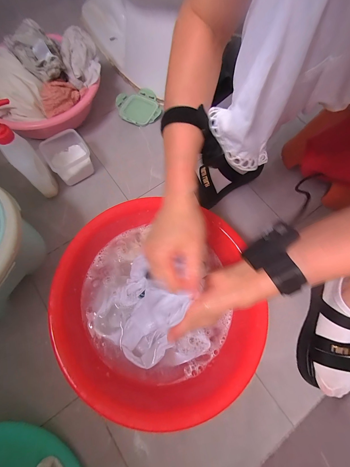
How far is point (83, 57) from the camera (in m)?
0.536
